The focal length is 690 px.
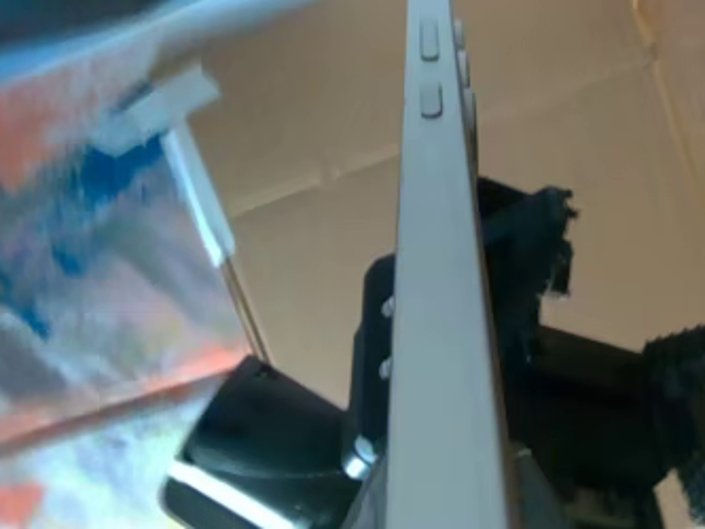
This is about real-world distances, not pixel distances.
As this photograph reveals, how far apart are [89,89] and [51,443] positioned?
0.495 metres

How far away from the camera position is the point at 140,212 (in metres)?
0.921

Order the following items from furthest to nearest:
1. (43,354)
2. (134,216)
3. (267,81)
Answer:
1. (43,354)
2. (134,216)
3. (267,81)

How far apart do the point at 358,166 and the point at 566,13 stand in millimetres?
302

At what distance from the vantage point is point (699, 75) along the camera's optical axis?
0.619m

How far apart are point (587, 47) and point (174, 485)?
27.04 inches

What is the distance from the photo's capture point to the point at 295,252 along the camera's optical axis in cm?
88.1

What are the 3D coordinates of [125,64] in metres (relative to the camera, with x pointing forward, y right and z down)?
(0.889, -0.279, -0.251)

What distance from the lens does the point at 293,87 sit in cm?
84.5

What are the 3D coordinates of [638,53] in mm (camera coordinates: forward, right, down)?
(752, 329, -243)

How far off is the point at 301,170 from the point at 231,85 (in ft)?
0.441

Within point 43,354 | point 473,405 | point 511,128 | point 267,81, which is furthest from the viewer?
point 43,354

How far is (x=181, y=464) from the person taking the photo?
0.263 m

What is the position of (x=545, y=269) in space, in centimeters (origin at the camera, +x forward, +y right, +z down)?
(15.4, 4.4, 0.1)

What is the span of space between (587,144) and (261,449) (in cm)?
64.0

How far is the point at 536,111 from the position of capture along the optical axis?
0.787m

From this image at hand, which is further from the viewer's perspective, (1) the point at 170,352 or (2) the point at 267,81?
(1) the point at 170,352

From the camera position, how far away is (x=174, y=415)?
3.165 feet

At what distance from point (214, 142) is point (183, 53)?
115mm

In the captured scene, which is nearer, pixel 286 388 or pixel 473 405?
pixel 473 405

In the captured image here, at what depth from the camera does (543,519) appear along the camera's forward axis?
0.240 ft

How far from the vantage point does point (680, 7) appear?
60.8cm

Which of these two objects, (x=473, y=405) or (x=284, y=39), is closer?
(x=473, y=405)
